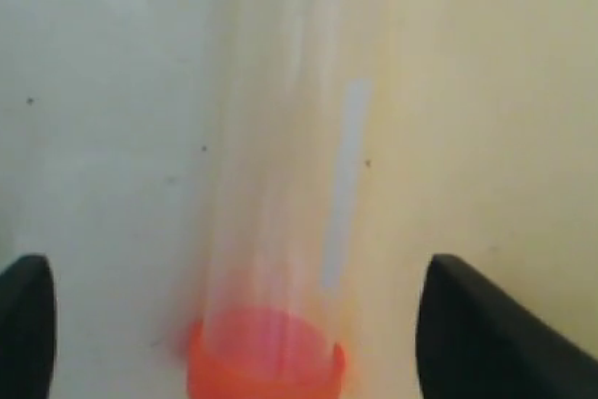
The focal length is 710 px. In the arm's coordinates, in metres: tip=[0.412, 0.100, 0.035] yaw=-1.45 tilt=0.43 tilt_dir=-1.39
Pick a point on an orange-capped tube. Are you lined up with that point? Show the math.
Orange-capped tube: pixel (291, 134)
Going straight down, the gripper lands at: (166, 211)
Error right in the picture ≈ 0.030 m
Error up in the picture ≈ 0.014 m
Picture right, in the arm's axes = (cos(yaw), sin(yaw)) = (cos(-1.45), sin(-1.45)) = (0.121, -0.993)
Picture up, in the arm's axes = (-sin(yaw), cos(yaw)) = (0.993, 0.121)
Move = error right × picture right + error up × picture up = 0.030 × (0.121, -0.993) + 0.014 × (0.993, 0.121) = (0.018, -0.028) m
Goal = tip + move = (0.412, 0.100) + (0.018, -0.028) = (0.430, 0.072) m
Length of the move = √(0.018² + (-0.028)²) = 0.033 m
Lined up (within 0.02 m)? 0.033 ≥ 0.02, so no
